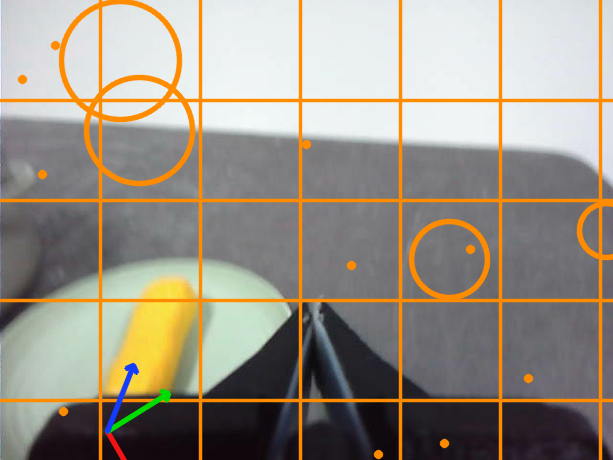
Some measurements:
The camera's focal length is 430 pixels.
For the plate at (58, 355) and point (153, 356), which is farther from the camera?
plate at (58, 355)

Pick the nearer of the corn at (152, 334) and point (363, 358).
point (363, 358)

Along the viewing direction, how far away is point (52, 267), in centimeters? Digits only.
41.3

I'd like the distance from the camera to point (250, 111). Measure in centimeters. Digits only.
79.1

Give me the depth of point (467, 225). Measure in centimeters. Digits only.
50.1

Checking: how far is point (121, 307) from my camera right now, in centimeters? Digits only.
35.4

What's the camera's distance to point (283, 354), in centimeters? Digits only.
9.5

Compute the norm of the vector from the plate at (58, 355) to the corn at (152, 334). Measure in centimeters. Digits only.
8.4

